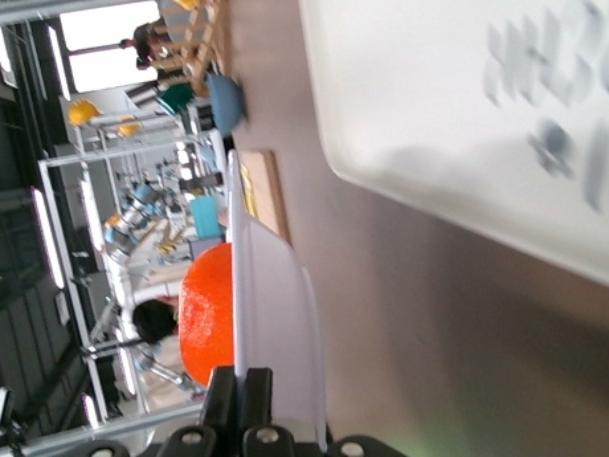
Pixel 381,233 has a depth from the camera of 15.6 in.
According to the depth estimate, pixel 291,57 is 22.0 in from the camera.
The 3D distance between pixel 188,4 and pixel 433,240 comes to 36.3 in.
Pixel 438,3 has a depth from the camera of 9.4 in.
